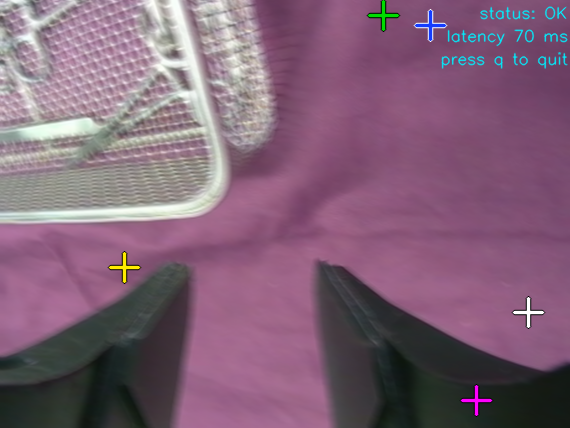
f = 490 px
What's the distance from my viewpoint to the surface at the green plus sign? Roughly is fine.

19 centimetres

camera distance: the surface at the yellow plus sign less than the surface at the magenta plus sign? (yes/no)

No

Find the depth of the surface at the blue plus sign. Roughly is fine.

19 centimetres

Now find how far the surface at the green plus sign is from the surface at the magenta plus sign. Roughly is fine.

17 centimetres

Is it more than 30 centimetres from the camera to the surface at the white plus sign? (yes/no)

No

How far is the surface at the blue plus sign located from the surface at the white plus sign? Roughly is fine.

13 centimetres

